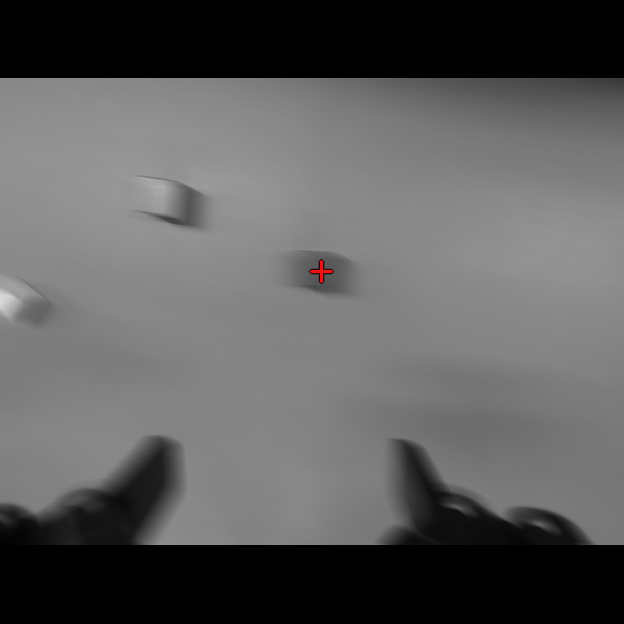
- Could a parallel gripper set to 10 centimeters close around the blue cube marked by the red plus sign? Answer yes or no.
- Yes
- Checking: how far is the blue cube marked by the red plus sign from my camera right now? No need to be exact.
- 53 centimeters
